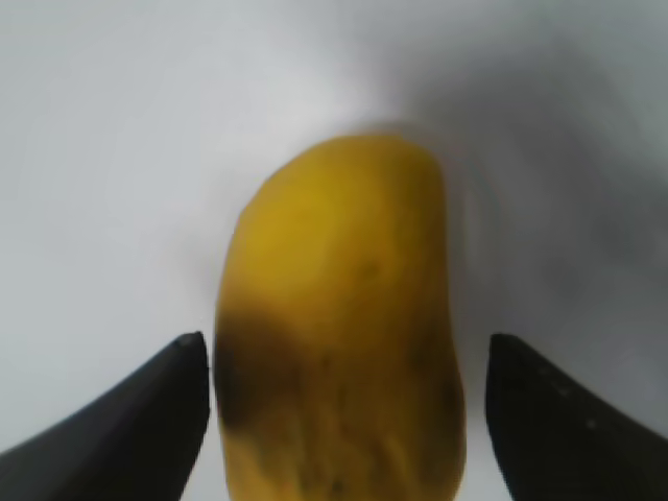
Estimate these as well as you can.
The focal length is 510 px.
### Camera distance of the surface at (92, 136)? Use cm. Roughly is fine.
16 centimetres

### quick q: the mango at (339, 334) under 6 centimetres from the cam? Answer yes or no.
no

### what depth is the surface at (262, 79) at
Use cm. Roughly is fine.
15 centimetres

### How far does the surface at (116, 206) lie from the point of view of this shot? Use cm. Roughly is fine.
16 centimetres

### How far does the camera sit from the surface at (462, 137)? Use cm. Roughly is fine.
15 centimetres

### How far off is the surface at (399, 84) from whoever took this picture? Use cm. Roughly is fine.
14 centimetres

